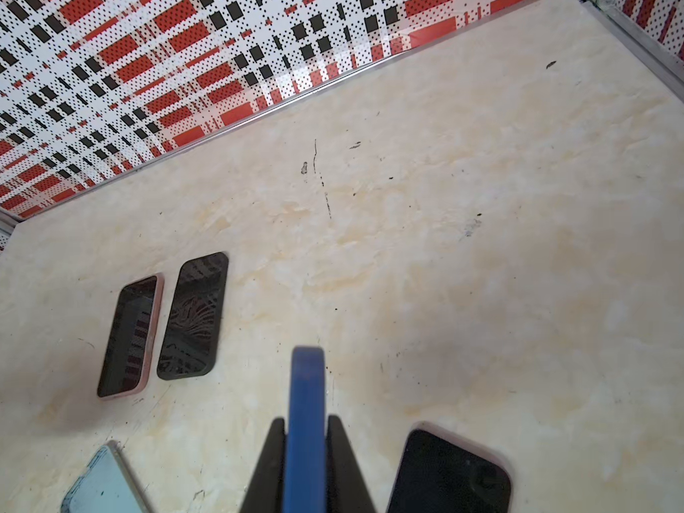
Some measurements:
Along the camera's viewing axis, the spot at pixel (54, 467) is 361 mm out.
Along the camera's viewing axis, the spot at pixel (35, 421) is 401 mm out.
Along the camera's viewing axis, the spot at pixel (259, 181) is 484 mm out.
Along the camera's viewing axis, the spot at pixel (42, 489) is 351 mm out.
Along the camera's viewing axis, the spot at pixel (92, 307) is 473 mm out.
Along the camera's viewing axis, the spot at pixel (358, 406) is 301 mm out.
